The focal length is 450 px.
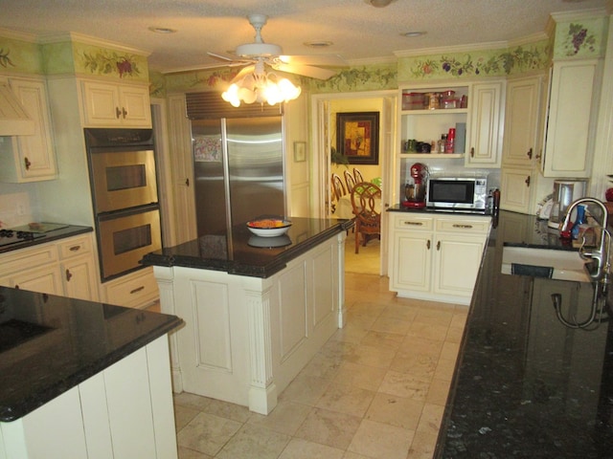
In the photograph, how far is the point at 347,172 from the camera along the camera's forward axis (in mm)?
7703

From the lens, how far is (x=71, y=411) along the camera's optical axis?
1322 millimetres

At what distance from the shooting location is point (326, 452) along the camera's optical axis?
230 centimetres

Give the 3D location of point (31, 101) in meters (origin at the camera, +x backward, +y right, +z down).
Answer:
(-3.51, -2.16, -1.00)

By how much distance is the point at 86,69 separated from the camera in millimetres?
3605

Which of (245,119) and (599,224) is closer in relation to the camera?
(599,224)

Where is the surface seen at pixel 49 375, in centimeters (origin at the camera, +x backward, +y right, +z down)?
(-127, -73, 41)

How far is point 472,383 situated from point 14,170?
358cm

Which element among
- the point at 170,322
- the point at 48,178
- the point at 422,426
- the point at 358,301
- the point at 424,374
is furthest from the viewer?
the point at 358,301

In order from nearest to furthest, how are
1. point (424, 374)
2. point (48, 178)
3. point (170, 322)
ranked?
point (170, 322) → point (424, 374) → point (48, 178)

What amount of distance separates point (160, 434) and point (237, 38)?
2999 mm

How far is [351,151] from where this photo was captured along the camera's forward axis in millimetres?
7773

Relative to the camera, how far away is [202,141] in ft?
17.1

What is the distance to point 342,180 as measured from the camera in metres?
7.82

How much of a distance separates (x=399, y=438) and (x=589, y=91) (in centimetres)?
265

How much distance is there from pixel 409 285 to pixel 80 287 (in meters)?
2.99

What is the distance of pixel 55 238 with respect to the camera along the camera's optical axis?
135 inches

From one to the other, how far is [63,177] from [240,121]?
1935 millimetres

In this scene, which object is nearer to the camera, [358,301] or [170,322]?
[170,322]

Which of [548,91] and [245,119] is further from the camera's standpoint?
[245,119]

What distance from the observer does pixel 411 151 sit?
4.64 meters

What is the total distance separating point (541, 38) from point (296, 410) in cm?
344

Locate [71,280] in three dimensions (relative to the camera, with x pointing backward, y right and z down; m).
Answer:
(-3.58, -1.88, 0.41)
